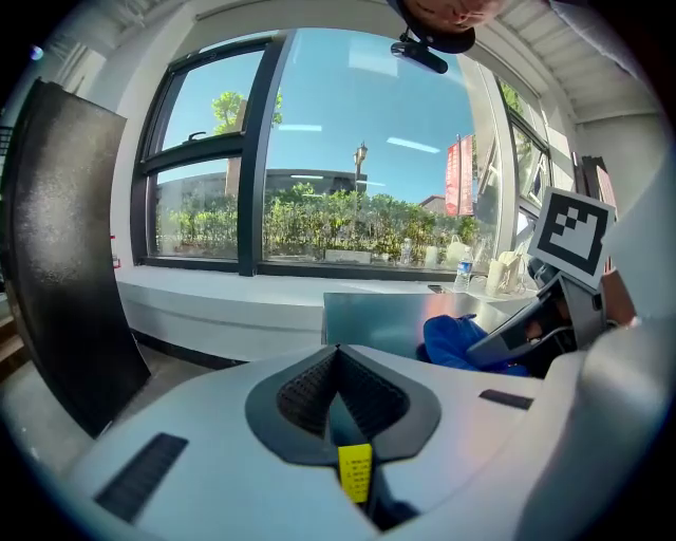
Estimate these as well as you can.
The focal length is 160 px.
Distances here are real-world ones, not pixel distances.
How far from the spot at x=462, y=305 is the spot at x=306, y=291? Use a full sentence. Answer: In the real scene, the spot at x=306, y=291 and the spot at x=462, y=305 are separated by 51.2 centimeters, point to point.
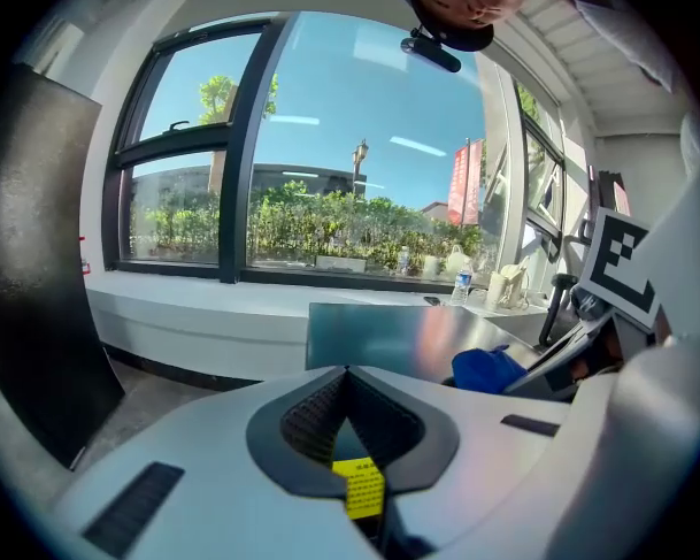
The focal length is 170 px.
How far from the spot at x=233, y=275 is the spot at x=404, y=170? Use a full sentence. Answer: In the real scene, the spot at x=404, y=170 and the spot at x=233, y=275 are separated by 96.4 centimeters, point to point.
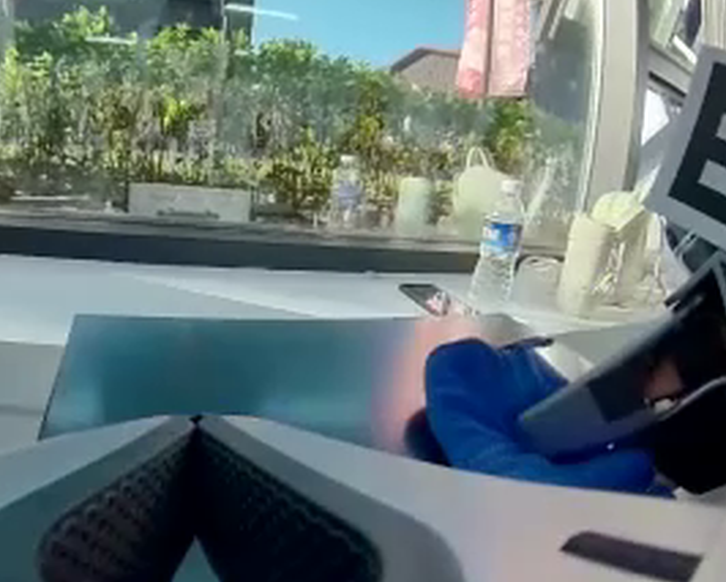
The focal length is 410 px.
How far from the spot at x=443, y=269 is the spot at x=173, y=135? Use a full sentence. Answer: In the real scene, the spot at x=173, y=135 and the spot at x=443, y=269 are separated by 65.8 centimeters, point to point.
